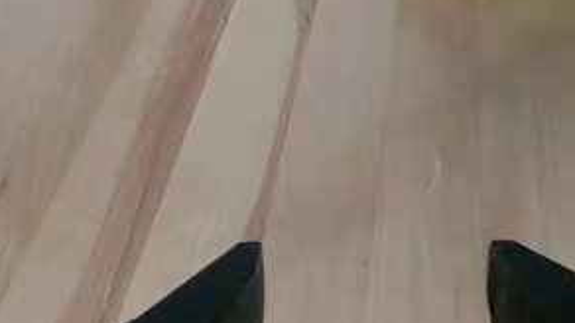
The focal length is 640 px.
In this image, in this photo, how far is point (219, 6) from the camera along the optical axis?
366mm

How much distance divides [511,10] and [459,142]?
0.113 meters

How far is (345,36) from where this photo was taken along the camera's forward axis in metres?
0.350

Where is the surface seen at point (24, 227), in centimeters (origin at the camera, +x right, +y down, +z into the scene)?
(-10.9, 2.7, 27.0)

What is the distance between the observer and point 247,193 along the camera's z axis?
0.281 m

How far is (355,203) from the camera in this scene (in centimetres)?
27.8

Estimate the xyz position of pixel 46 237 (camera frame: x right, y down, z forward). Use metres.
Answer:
(-0.099, 0.031, 0.267)

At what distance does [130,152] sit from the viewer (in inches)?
11.65

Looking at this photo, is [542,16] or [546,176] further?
[542,16]

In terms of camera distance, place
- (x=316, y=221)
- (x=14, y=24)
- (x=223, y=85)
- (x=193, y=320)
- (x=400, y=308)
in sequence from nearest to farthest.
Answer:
1. (x=193, y=320)
2. (x=400, y=308)
3. (x=316, y=221)
4. (x=223, y=85)
5. (x=14, y=24)

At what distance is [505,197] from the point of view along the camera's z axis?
28.1 centimetres

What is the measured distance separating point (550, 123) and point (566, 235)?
6.6 cm

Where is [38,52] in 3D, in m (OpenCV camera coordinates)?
(-0.131, -0.057, 0.339)

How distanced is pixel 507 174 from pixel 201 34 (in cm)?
17.6

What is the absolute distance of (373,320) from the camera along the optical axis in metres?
0.244

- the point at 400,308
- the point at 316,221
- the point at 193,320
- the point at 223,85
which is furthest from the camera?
the point at 223,85

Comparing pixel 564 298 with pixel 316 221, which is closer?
pixel 564 298

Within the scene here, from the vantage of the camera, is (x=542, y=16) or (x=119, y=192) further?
(x=542, y=16)

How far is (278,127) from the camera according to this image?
0.306 metres

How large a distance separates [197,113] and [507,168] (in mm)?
149

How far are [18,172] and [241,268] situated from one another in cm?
22.5

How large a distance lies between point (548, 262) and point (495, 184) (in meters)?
0.200

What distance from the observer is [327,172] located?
289 millimetres
